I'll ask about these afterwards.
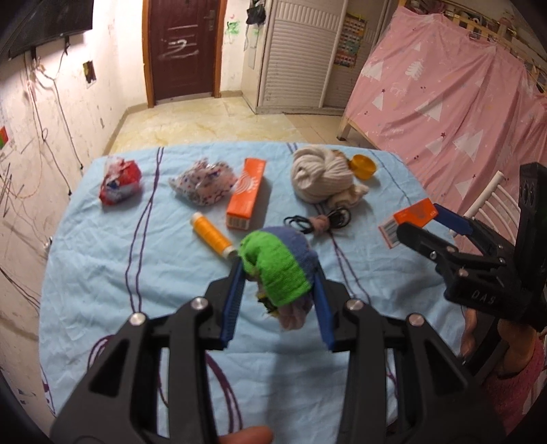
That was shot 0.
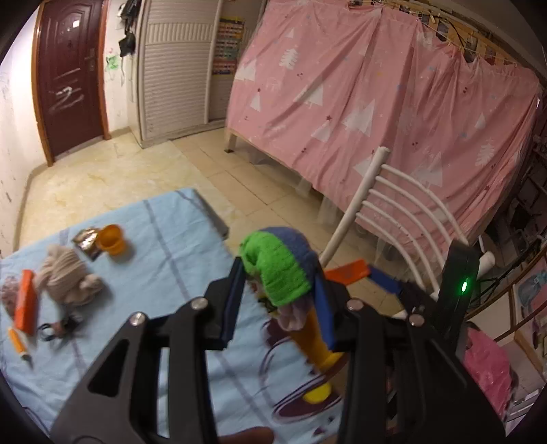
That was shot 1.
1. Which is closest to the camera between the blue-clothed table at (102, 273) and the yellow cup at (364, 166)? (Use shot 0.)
blue-clothed table
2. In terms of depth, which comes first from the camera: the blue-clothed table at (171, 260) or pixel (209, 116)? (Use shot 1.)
blue-clothed table at (171, 260)
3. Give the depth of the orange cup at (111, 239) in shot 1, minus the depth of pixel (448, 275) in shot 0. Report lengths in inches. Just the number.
4.8
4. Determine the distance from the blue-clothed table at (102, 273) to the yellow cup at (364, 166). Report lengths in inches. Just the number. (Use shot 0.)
14.8
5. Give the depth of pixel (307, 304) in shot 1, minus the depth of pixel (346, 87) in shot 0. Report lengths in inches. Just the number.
-78.2
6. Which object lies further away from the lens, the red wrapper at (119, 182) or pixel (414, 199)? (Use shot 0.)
pixel (414, 199)
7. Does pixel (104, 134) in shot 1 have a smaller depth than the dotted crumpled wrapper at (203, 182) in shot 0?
Nope.
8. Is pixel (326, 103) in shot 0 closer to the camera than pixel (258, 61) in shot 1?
Nope.
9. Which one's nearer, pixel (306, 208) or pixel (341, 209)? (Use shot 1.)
pixel (341, 209)
